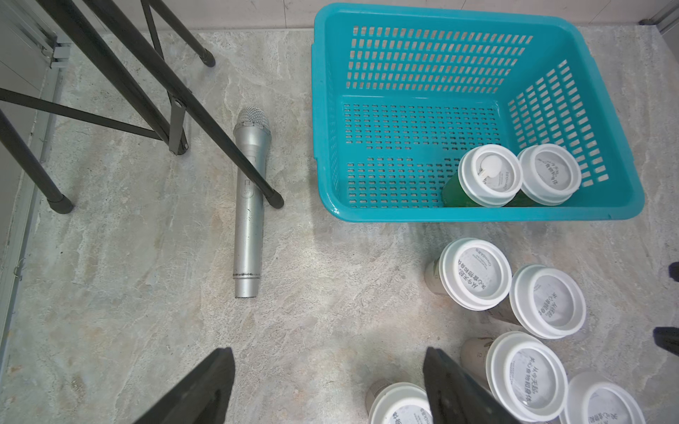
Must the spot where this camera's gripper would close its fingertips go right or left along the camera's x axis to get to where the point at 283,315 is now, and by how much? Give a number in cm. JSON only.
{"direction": "left", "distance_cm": 5.8}

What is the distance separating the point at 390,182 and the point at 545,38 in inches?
10.54

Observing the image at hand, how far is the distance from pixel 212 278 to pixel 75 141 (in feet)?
0.89

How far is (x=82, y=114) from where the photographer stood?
236 millimetres

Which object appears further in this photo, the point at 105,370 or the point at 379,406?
the point at 105,370

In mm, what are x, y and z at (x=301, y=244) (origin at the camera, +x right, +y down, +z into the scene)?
(-39, 30, 313)

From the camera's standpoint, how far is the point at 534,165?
0.28 meters

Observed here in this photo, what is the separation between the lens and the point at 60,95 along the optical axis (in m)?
0.35

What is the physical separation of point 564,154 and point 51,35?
76.3 cm

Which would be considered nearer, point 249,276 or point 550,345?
point 249,276

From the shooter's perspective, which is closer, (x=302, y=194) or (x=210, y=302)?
(x=210, y=302)

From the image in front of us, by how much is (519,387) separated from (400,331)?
0.385 feet

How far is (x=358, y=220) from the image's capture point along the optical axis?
0.735ft

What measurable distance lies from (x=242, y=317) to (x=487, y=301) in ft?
0.89

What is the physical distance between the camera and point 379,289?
0.998ft

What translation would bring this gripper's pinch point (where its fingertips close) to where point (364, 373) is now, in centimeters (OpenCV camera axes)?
(3.9, 11.7, 18.2)

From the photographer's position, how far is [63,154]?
321 mm

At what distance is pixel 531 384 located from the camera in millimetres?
226

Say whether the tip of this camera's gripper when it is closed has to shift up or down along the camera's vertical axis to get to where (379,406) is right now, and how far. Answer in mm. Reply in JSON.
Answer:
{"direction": "down", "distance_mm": 103}

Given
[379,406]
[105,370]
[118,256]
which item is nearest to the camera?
[379,406]

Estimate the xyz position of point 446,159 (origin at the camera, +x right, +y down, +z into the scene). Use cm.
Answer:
(17.6, -8.6, 36.2)

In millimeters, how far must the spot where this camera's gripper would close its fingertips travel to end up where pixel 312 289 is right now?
207

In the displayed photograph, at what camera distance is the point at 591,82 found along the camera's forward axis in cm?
28.6

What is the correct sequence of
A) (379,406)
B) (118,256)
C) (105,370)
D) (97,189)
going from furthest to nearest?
(97,189), (118,256), (105,370), (379,406)

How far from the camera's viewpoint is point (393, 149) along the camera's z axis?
358 millimetres

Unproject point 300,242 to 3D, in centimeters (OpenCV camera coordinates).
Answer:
(-4.0, 2.8, 31.3)

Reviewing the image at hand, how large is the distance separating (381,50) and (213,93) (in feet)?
0.84
